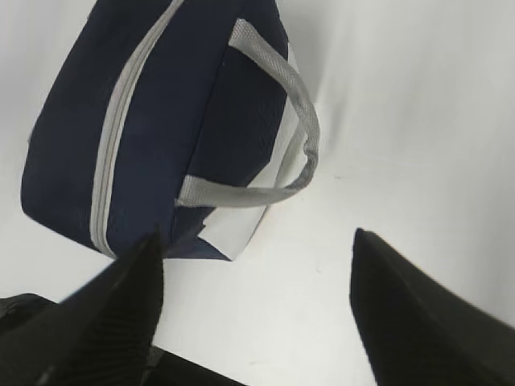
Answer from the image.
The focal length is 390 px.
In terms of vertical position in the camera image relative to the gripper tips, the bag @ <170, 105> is further up.
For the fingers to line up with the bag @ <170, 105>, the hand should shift 2.0 inches left.
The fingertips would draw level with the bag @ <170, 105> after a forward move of 6.0 inches.
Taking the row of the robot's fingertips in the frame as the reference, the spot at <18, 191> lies above it.
